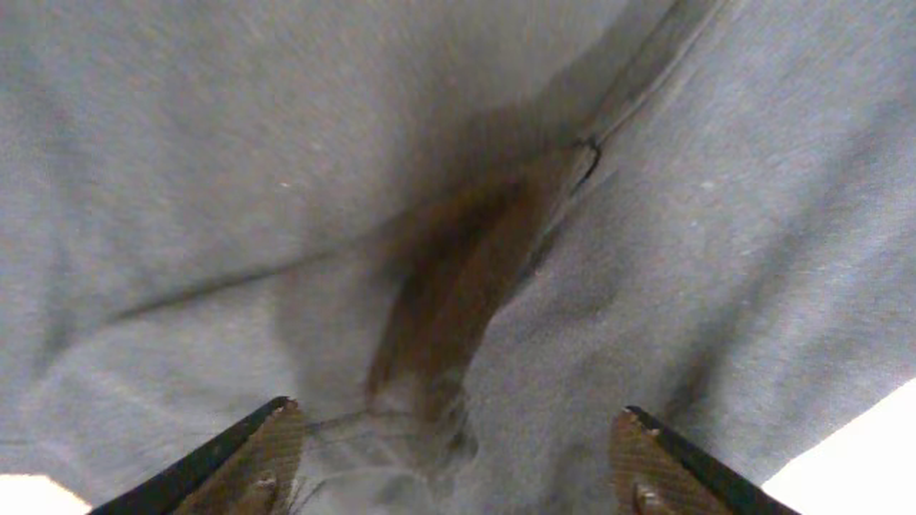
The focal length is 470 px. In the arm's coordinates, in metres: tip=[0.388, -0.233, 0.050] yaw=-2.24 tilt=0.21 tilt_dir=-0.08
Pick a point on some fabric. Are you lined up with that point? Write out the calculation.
Fabric: at (236, 133)
Going straight down, the gripper lands at: (474, 335)
Offset right in the picture ≈ -0.072 m
Offset up in the picture ≈ 0.055 m
Picture right, in the arm's axes = (cos(yaw), sin(yaw)) = (cos(-2.24), sin(-2.24)) = (-0.620, -0.784)
Picture up, in the arm's axes = (-sin(yaw), cos(yaw)) = (0.784, -0.620)
Move = offset right × picture right + offset up × picture up = -0.072 × (-0.620, -0.784) + 0.055 × (0.784, -0.620) = (0.088, 0.022) m
Target = tip + move = (0.388, -0.233) + (0.088, 0.022) = (0.476, -0.211) m
Distance to move = √(0.088² + 0.022²) = 0.091 m
Lined up (within 0.02 m)? 0.091 ≥ 0.02, so no
